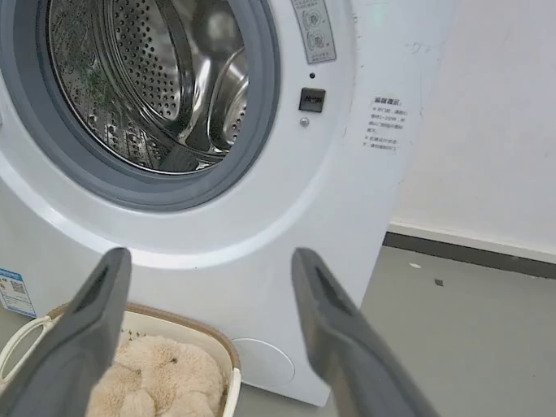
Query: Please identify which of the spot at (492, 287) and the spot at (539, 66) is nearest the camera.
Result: the spot at (539, 66)
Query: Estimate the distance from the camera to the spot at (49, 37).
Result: 0.47m
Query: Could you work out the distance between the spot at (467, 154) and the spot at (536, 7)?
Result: 0.27m
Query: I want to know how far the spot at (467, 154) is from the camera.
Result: 0.90m
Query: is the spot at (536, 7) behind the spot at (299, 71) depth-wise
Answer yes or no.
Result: yes
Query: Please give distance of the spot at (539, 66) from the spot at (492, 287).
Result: 0.46m
